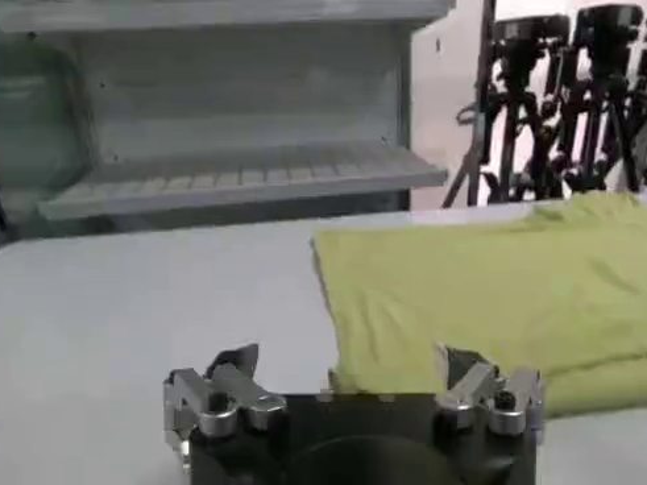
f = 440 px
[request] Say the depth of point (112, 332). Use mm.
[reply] Roughly 340 millimeters.
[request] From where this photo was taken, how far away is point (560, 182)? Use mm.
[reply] Roughly 1215 millimeters.
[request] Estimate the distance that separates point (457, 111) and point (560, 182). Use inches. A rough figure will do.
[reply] Roughly 14 inches.
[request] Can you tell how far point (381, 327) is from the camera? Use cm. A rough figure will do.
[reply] Roughly 33 centimeters.
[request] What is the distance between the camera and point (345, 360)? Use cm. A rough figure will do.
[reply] Roughly 30 centimeters.
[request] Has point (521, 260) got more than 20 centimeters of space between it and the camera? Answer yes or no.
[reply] Yes.
